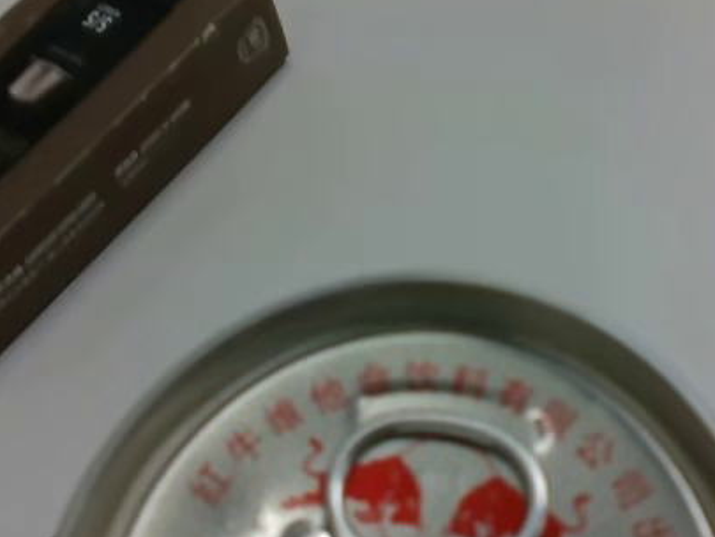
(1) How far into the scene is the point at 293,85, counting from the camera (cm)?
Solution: The point at 293,85 lies at roughly 41.6 cm from the camera.
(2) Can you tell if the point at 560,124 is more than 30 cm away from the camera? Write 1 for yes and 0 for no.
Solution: 1
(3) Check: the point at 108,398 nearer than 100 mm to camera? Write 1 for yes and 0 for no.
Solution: 0
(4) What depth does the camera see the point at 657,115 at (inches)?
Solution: The range from the camera to the point at 657,115 is 14.4 in.
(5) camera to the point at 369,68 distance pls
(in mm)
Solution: Along the camera's viewing axis, the point at 369,68 is 414 mm out.
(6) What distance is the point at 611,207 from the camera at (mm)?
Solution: Measured from the camera, the point at 611,207 is 342 mm away.
